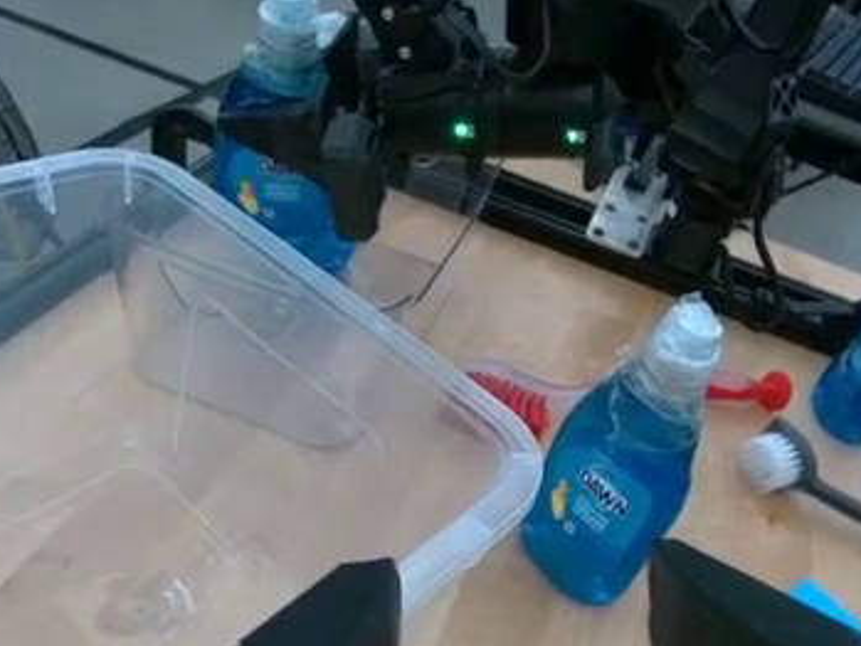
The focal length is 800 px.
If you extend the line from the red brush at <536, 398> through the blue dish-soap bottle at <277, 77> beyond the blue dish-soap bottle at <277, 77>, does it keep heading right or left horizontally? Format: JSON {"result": "left"}
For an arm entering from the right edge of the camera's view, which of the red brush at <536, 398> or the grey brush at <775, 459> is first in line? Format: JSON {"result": "the grey brush"}
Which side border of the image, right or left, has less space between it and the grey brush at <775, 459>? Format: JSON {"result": "right"}
